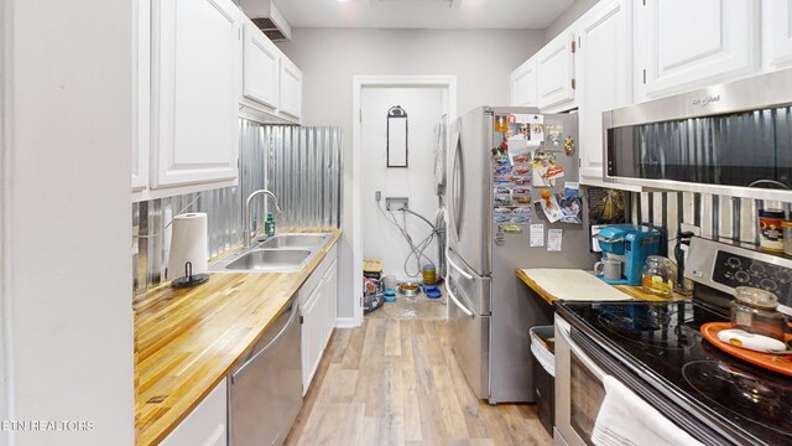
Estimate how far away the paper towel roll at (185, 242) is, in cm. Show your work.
Edges: (183, 213), (183, 276)
Real span ≈ 30.1 cm
Apparent span = 276 - 213 = 63 px
Focal length ≈ 380 px
Distance = focal length × real span / apparent span = 380 × 30.1 / 63 = 181.6 cm
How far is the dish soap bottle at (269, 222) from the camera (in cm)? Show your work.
Edges: (270, 211), (269, 236)
Real span ≈ 20.8 cm
Apparent span = √((270 - 269)² + (236 - 211)²) = 25 px
Distance = focal length × real span / apparent span = 380 × 20.8 / 25 = 316.2 cm
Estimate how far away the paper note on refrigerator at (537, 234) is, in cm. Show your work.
Edges: (536, 223), (536, 247)
Real span ≈ 14.5 cm
Apparent span = 247 - 223 = 24 px
Distance = focal length × real span / apparent span = 380 × 14.5 / 24 = 229.6 cm
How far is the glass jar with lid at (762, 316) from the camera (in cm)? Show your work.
Edges: (731, 304), (785, 319)
Real span ≈ 17.2 cm
Apparent span = √((785 - 731)² + (319 - 304)²) = 56 px
Distance = focal length × real span / apparent span = 380 × 17.2 / 56 = 116.7 cm
